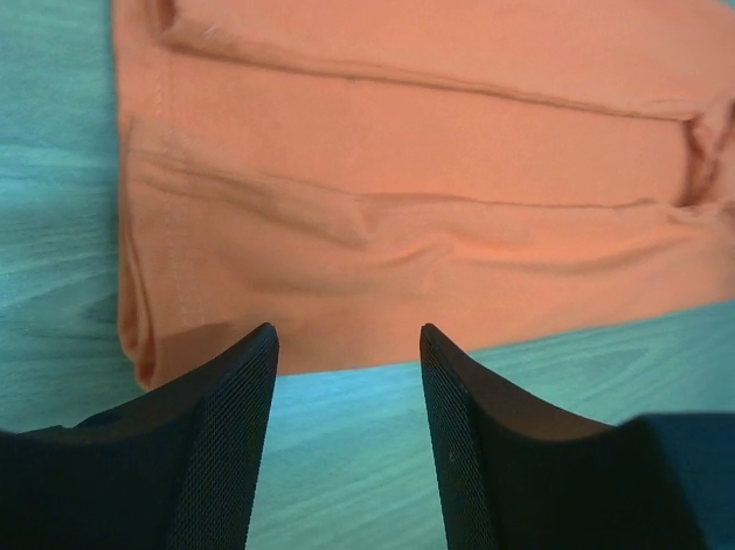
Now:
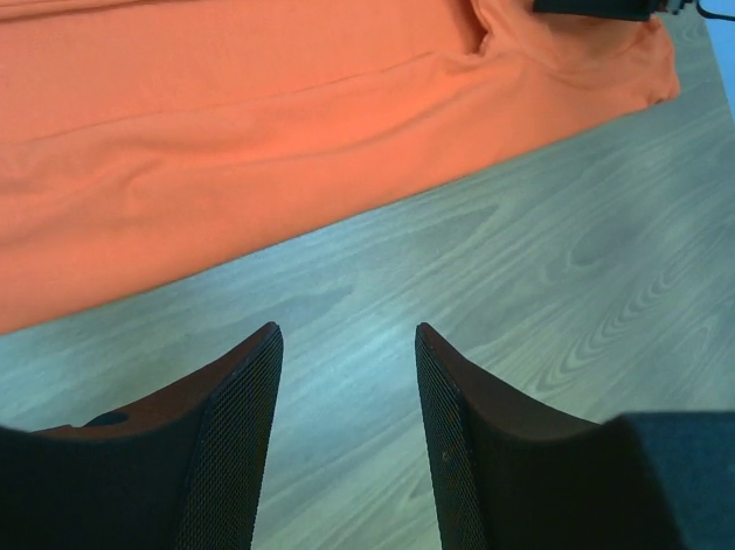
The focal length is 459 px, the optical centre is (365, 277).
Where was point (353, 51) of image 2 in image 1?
[599, 180]
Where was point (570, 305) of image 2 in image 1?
hidden
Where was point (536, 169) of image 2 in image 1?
[682, 324]
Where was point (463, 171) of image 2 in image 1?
[643, 315]
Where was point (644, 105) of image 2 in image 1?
out of view
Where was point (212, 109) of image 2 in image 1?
[496, 206]
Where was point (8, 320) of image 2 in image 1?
[300, 362]
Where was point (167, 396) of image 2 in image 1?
on the gripper
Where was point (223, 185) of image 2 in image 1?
[486, 281]
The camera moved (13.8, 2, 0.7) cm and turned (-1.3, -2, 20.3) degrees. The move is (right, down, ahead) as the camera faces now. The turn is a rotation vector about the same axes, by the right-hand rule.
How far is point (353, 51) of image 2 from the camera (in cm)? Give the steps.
Match in image 1: (599, 180)
Lens distortion: small
Without the rotation = (599, 180) rotated by (1.3, 2, -20.3) degrees = (569, 87)
Shift in x = 569 − 353 = 216 px
Pixels from centre = 569 − 365 = 204 px
Depth = (focal length × move right − pixels from centre × move ahead) / shift = (459 × 13.8 − 204 × 0.7) / 216 = (6334.2 − 142.8) / 216 = 6191.4 / 216 = 28.7 cm
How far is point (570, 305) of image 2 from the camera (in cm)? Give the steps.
Match in image 1: hidden, so can't triangulate
Estimated depth ≈ 36.8 cm
